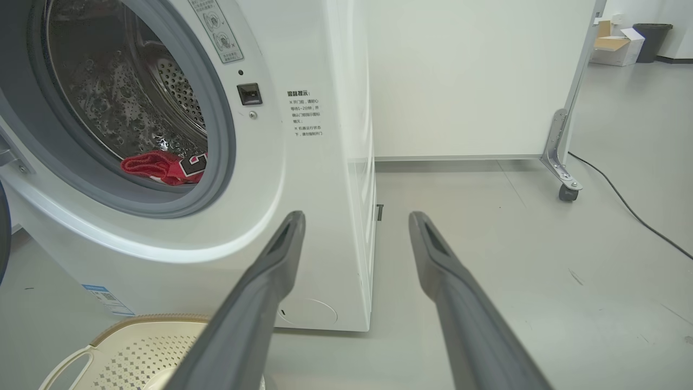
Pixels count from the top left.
depth at the caster at (567, 192) (inches): 29.6
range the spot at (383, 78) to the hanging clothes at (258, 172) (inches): hanging clothes not visible
clothes position in the image: (157, 164)
